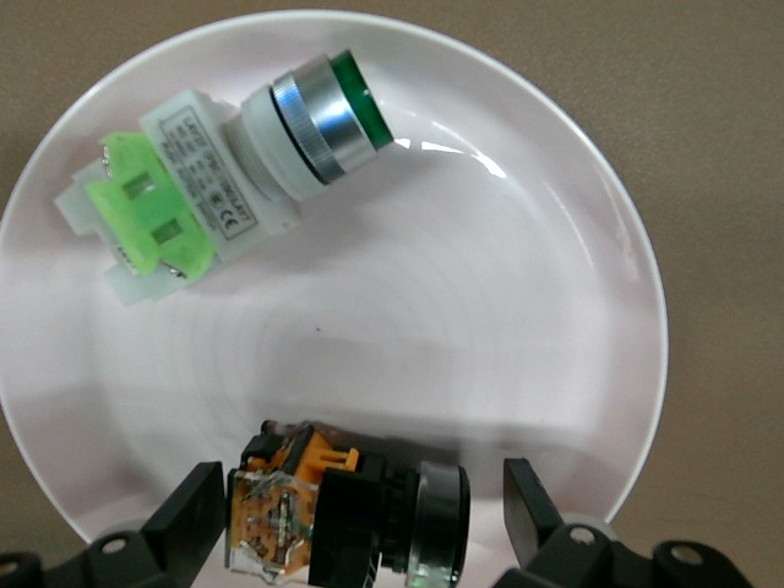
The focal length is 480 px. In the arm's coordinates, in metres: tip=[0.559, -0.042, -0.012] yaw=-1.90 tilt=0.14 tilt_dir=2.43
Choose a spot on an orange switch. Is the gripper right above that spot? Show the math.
Orange switch: at (349, 510)
Going straight down, the gripper lands at: (363, 468)
Gap right in the image ≈ -0.001 m
Gap up in the image ≈ 0.009 m, after correcting for the viewing angle (in raw pixels, the point is below the landing spot)
Image right, in the arm's axes = (cos(yaw), sin(yaw)) = (cos(-1.90), sin(-1.90)) = (-0.323, -0.946)
Image up, in the arm's axes = (-sin(yaw), cos(yaw)) = (0.946, -0.323)
Move = gap right * image right + gap up * image up = -0.001 * (-0.323, -0.946) + 0.009 * (0.946, -0.323) = (0.009, -0.002) m
Target = tip + move = (0.559, -0.042) + (0.009, -0.002) = (0.568, -0.044) m
Distance to move = sqrt(0.009^2 + (-0.002)^2) = 0.009 m
Lined up (within 0.02 m)? 0.009 < 0.02, so yes
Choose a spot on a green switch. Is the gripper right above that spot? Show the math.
Green switch: at (227, 172)
Going straight down, the gripper lands at: (363, 468)
Gap right in the image ≈ -0.024 m
Gap up in the image ≈ 0.099 m
Image right, in the arm's axes = (cos(yaw), sin(yaw)) = (cos(-1.90), sin(-1.90)) = (-0.323, -0.946)
Image up, in the arm's axes = (-sin(yaw), cos(yaw)) = (0.946, -0.323)
Move = gap right * image right + gap up * image up = -0.024 * (-0.323, -0.946) + 0.099 * (0.946, -0.323) = (0.101, -0.009) m
Target = tip + move = (0.559, -0.042) + (0.101, -0.009) = (0.660, -0.051) m
Distance to move = sqrt(0.101^2 + (-0.009)^2) = 0.101 m
Lined up (within 0.02 m)? 0.101 >= 0.02, so no
